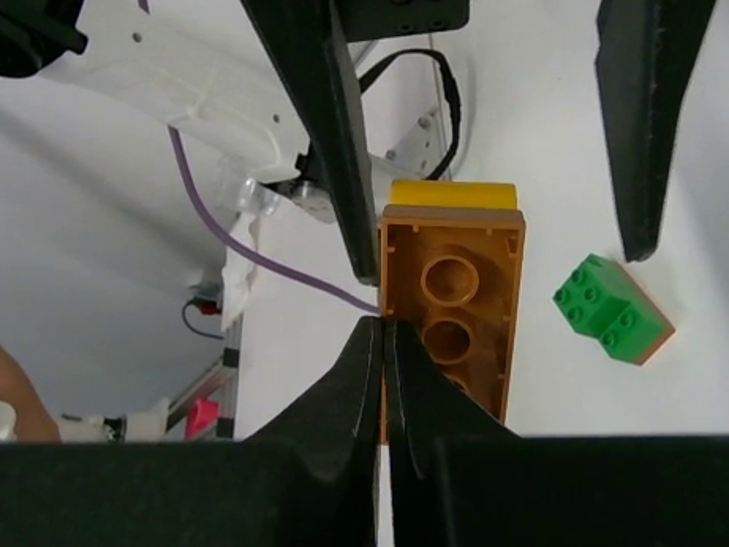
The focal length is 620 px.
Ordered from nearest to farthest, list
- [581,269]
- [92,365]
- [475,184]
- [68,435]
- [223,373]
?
[475,184] < [581,269] < [223,373] < [68,435] < [92,365]

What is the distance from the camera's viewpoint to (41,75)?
0.39 metres

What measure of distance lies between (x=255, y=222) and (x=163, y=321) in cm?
68.9

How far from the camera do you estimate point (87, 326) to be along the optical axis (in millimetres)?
1600

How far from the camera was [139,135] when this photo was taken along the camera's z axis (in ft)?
3.60

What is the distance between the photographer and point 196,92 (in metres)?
0.45

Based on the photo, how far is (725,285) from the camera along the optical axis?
33.3 cm

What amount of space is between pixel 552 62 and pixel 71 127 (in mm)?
875

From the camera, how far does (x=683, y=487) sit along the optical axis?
32 mm

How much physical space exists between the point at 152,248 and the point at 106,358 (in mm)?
509

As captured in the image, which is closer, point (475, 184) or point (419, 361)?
point (419, 361)

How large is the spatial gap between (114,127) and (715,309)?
1011 millimetres

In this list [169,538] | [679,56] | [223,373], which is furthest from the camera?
[223,373]

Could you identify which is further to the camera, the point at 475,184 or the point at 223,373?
the point at 223,373

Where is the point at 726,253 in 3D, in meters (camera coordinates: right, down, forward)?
(0.202, -0.011, 0.336)

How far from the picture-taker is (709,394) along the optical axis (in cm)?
32.7

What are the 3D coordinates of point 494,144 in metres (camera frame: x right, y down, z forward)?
(0.116, -0.116, 0.549)

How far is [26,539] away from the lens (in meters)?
0.03

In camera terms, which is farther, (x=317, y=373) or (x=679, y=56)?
(x=317, y=373)

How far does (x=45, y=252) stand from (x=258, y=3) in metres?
1.39

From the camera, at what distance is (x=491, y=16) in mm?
605

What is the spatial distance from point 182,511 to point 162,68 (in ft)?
1.45

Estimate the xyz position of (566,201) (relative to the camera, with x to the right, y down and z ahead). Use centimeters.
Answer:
(15.0, -5.4, 45.3)
